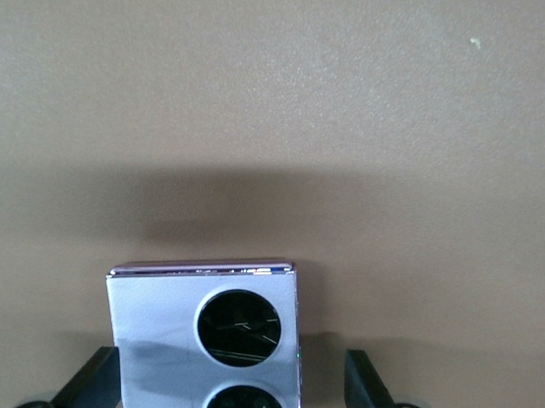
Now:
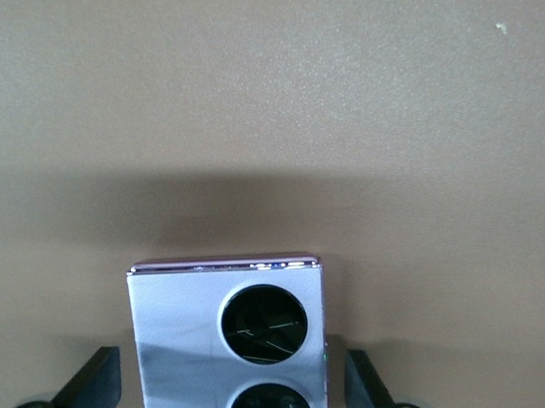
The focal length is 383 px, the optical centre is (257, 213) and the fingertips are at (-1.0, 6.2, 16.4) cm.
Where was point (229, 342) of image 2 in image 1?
[205, 344]
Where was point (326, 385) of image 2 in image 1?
[299, 388]
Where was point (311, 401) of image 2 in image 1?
[284, 403]
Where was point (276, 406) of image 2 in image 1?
[251, 407]
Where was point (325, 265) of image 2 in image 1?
[301, 270]
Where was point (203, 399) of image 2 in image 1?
[179, 399]
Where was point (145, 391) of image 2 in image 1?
[123, 391]
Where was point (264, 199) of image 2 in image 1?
[242, 204]
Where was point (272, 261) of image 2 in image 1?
[248, 266]
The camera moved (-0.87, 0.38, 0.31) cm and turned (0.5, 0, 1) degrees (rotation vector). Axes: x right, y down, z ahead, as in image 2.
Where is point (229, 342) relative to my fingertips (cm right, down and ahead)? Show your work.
Same point in image 1: (205, 344)
Lens distortion: small
Corrected for the turn = (205, 344) rotated by (-0.5, 0, -1) degrees = (207, 349)
Parallax in x = 207 - 229 = -22 px
Pixels from centre = 207 - 257 = -50 px
Depth = (focal length · move right - pixels from centre · move ahead) / parallax = (383 · (-0.87) - (-50) · 0.31) / (-22) = (-333.21 - (-15.5)) / (-22) = -317.71 / (-22) = 14.4 cm
Right of the camera = (x - centre x) · depth / focal length = (229 - 257) · 14.4 / 383 = -1.1 cm
Down from the camera = (y - centre y) · depth / focal length = (342 - 213) · 14.4 / 383 = 4.9 cm
Offset = (right, down, depth) - fingertips = (-1.1, 4.9, 14.4) - (-1.0, 6.2, 16.4) = (-0.1, -1.3, -2.0) cm
If I closed now, would that point be between the fingertips? maybe
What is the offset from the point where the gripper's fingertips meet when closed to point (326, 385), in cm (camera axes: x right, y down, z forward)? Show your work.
Same point in image 1: (299, 388)
Lens distortion: small
Corrected for the turn = (299, 388) rotated by (-0.5, 0, -1) degrees = (302, 391)
Parallax in x = 302 - 326 = -24 px
Pixels from centre = 302 - 257 = 45 px
Depth = (focal length · move right - pixels from centre · move ahead) / parallax = (383 · (-0.87) - 45 · 0.31) / (-24) = (-333.21 - 13.95) / (-24) = -347.16 / (-24) = 14.5 cm
Right of the camera = (x - centre x) · depth / focal length = (326 - 257) · 14.5 / 383 = 2.6 cm
Down from the camera = (y - centre y) · depth / focal length = (385 - 213) · 14.5 / 383 = 6.5 cm
Offset = (right, down, depth) - fingertips = (2.6, 6.5, 14.5) - (-1.0, 6.2, 16.4) = (3.6, 0.3, -1.9) cm
If I closed now, would that point be between the fingertips? maybe
